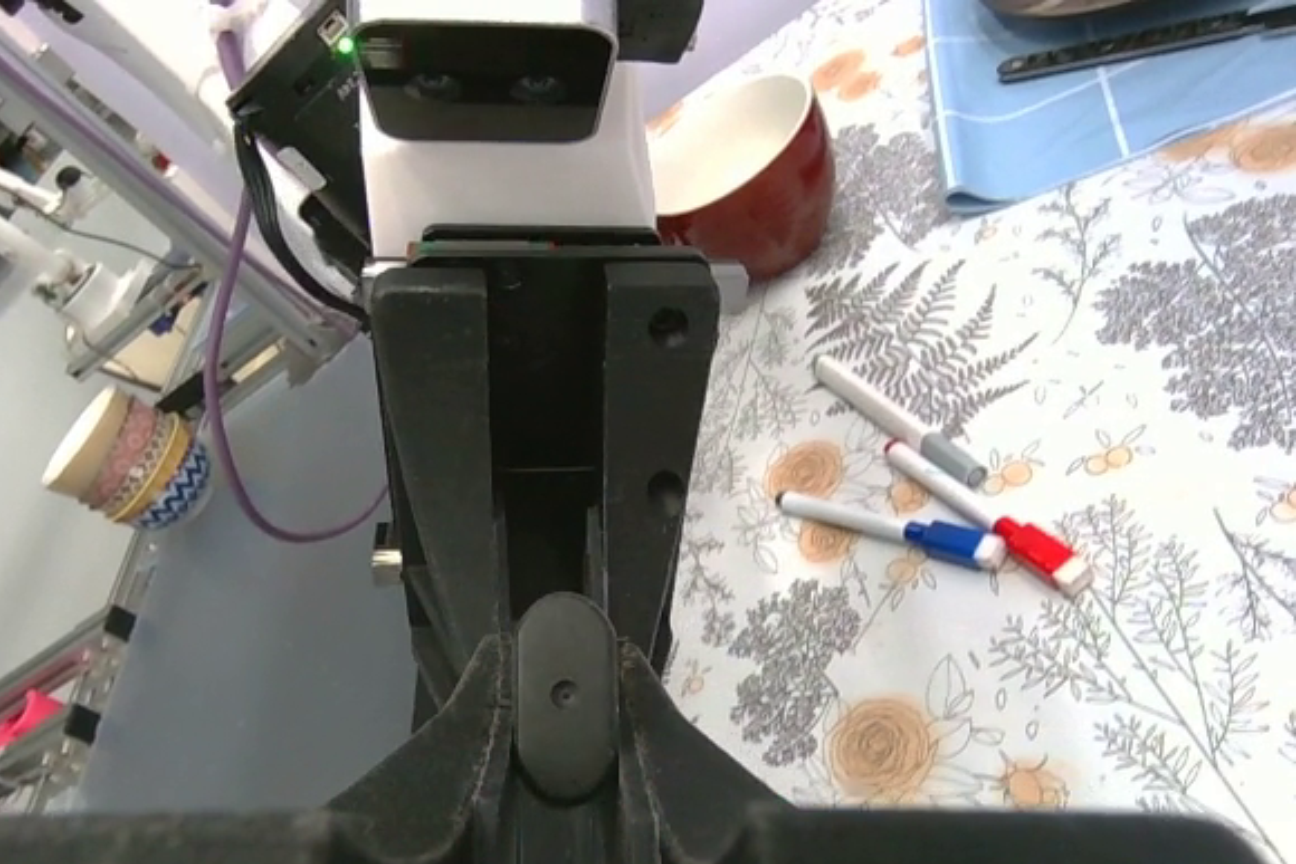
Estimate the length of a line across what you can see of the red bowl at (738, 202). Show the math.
True size ≈ 11.7 cm
Edges: (733, 84), (757, 279)
Size in pixels = √((757 − 733)² + (279 − 84)²) = 196 px
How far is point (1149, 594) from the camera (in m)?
0.30
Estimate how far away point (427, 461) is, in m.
0.17
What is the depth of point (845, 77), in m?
0.60
